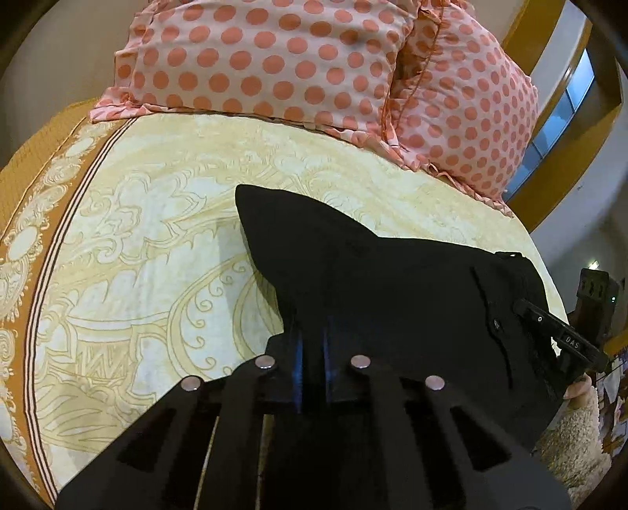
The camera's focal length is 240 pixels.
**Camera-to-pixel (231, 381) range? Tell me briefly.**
Approximately 6.6 centimeters.

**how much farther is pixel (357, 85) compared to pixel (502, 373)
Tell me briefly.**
14.8 centimeters farther.

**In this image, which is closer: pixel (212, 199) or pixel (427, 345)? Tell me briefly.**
Pixel (427, 345), by the look of it.

